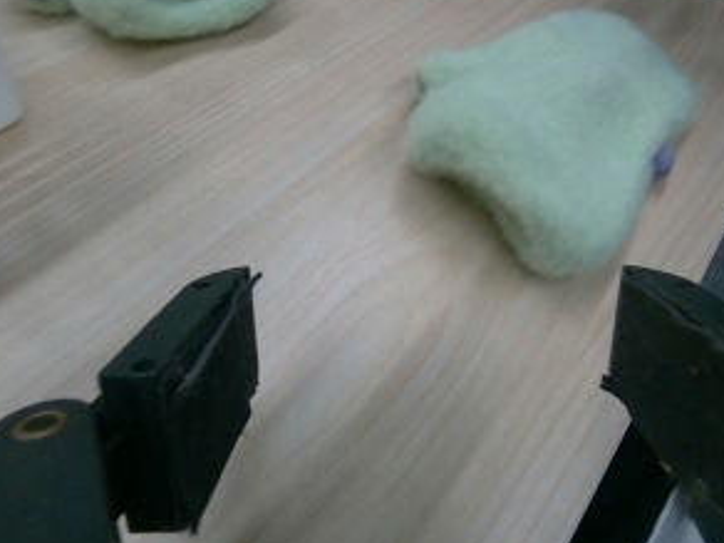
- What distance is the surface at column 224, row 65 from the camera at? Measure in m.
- Approx. 0.176 meters
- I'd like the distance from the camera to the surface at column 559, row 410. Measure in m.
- Approx. 0.131 meters
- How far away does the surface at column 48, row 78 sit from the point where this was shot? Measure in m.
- Approx. 0.162 meters
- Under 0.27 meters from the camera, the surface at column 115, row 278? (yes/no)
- Yes
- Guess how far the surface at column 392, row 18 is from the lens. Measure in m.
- Approx. 0.203 meters
